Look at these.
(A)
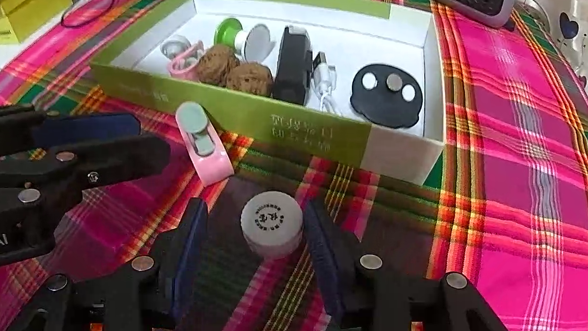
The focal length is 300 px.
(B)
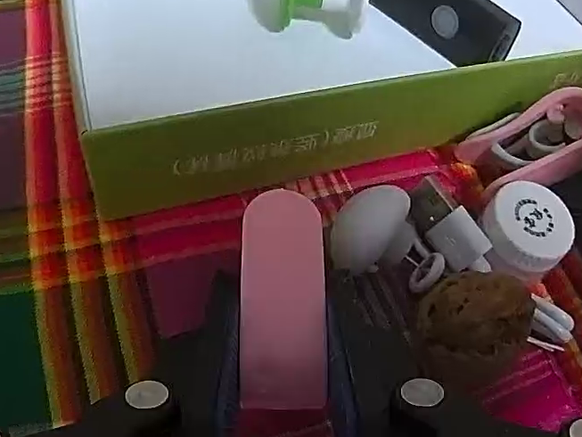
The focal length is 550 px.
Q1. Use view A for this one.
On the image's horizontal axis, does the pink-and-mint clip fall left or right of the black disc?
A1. left

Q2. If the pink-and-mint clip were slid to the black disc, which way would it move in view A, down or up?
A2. up

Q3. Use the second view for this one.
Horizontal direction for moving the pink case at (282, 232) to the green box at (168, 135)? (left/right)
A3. left

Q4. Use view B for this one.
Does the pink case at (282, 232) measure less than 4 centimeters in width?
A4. yes

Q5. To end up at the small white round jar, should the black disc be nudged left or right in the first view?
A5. left

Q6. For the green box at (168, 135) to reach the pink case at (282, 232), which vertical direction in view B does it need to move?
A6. down

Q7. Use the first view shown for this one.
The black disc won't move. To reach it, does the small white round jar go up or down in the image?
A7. up

